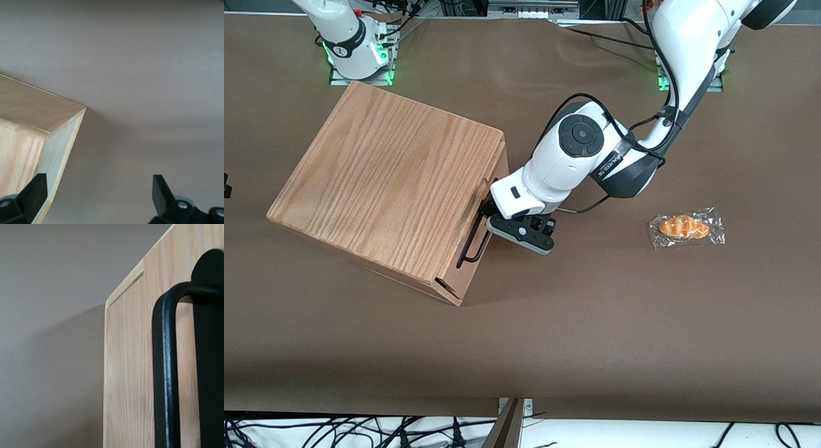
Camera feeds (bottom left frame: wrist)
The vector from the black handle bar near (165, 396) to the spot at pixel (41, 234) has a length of 34 cm.
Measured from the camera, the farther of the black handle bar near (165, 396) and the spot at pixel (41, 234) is the spot at pixel (41, 234).
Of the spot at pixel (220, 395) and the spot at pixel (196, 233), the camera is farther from the spot at pixel (196, 233).
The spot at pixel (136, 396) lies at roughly 26 cm from the camera.
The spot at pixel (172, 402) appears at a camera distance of 11 cm.
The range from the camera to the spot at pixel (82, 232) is 40 cm.
